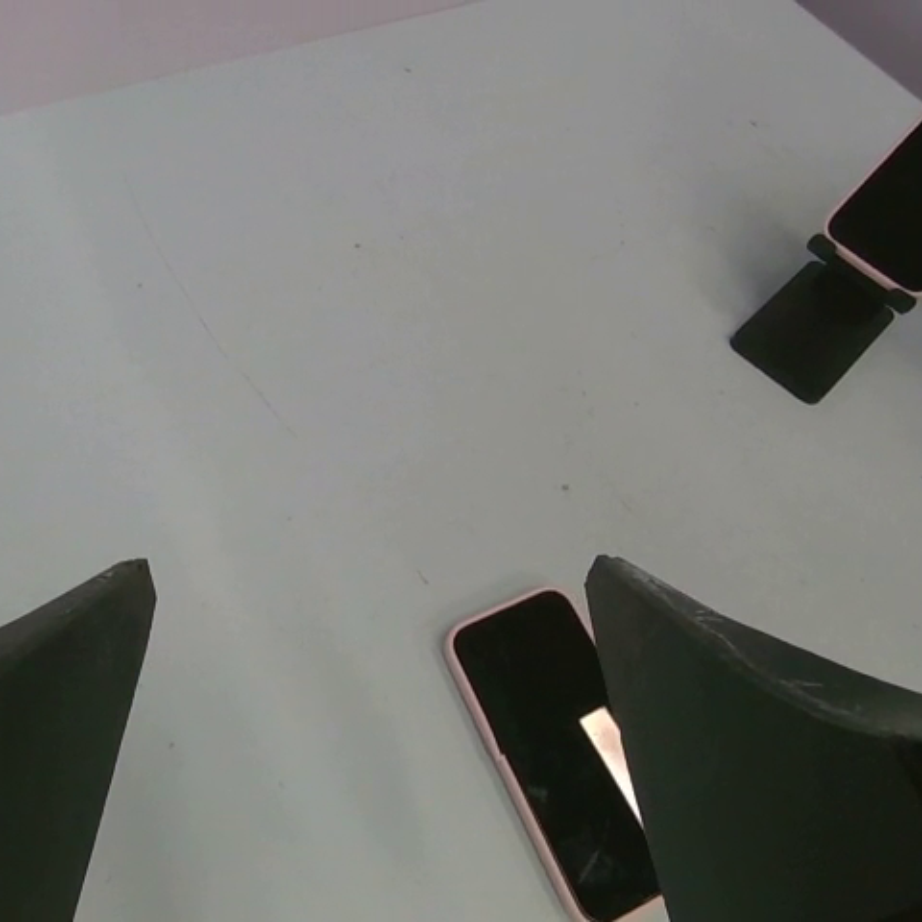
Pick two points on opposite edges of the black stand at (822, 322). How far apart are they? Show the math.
Physical size ≈ 6.8 cm
Opposite edges: (782, 290), (861, 354)
Size in pixels = √((861 − 782)² + (354 − 290)²) = 102 px
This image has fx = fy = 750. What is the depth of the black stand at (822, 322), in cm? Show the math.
Distance = focal length × physical size / size in pixels = 750 × 6.8 / 102 = 50.0 cm
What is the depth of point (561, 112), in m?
0.62
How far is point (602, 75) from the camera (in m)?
0.65
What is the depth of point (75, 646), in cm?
11.1
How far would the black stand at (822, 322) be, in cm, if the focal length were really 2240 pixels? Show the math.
Distance = focal length × physical size / size in pixels = 2240 × 6.8 / 102 = 149.3 cm
